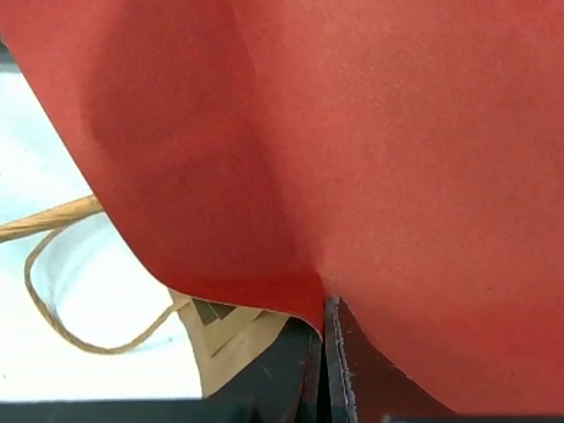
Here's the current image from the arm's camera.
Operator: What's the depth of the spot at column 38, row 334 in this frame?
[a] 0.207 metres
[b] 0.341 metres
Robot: [b]
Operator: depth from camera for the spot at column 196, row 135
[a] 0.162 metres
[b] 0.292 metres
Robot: [a]
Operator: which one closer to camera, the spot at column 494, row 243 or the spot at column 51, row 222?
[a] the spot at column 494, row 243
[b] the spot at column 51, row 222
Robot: [a]
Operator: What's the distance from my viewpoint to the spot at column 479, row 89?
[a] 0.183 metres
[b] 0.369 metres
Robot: [a]
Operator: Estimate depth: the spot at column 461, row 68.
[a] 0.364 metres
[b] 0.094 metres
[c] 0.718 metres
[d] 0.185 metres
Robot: [d]
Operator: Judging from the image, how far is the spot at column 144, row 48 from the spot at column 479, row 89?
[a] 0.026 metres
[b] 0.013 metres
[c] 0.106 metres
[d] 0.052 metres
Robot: [c]
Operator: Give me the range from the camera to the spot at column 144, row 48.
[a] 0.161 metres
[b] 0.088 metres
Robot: [a]
